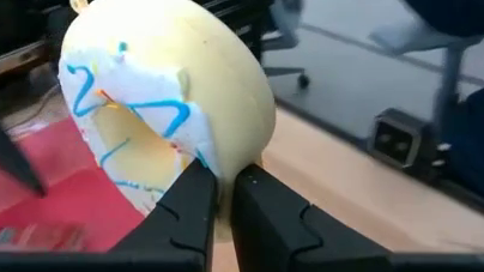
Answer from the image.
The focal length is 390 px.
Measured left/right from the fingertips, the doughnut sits 0.6 inches to the left.
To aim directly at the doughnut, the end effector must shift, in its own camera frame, up.
